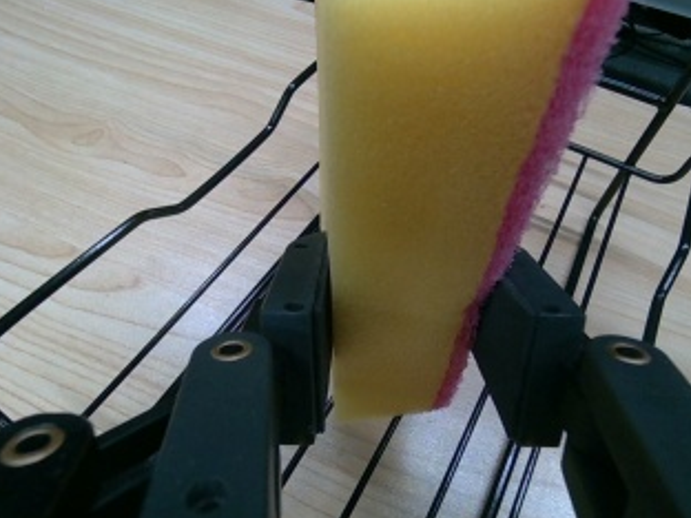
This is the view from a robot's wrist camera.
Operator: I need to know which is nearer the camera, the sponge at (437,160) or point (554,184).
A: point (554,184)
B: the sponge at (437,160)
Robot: B: the sponge at (437,160)
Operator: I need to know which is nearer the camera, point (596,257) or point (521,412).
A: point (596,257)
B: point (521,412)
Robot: B: point (521,412)
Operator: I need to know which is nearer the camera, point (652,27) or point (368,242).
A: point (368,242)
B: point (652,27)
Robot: A: point (368,242)
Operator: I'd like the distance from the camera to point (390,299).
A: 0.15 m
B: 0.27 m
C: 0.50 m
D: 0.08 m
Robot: D: 0.08 m
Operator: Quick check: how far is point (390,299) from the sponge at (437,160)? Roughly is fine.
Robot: 0.03 m
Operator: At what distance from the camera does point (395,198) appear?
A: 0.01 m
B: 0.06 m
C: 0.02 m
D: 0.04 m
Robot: B: 0.06 m
